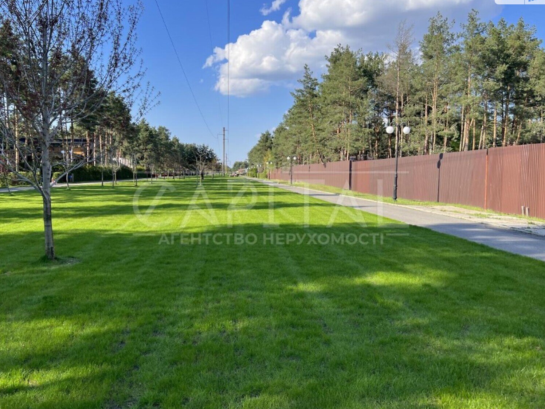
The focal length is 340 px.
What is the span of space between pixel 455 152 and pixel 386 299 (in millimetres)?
14332

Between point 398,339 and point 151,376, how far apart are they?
228 cm

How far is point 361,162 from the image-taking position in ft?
95.0

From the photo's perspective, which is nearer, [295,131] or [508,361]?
[508,361]

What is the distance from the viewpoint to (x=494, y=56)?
29542 mm

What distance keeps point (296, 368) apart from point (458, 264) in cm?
458

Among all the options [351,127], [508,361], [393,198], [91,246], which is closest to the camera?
[508,361]

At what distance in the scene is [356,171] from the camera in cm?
3043

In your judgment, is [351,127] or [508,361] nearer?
[508,361]

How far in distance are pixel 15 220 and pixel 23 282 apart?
292 inches

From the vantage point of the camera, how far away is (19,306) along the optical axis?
158 inches

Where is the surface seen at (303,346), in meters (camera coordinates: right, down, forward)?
(0.29, 1.32, 3.14)

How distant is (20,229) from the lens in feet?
30.1

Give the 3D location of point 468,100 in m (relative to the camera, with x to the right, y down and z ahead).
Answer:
(16.42, -8.76, 28.25)

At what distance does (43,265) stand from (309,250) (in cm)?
494

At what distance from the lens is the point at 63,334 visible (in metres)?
3.31

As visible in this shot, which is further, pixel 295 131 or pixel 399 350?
pixel 295 131

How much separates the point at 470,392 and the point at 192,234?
750 centimetres

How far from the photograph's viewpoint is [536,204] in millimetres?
11720

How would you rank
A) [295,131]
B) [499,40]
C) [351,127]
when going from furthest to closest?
[295,131]
[351,127]
[499,40]

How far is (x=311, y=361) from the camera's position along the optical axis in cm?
289

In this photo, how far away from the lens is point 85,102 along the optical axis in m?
6.33

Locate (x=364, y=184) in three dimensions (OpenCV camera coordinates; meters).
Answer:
(7.75, -1.64, 28.26)
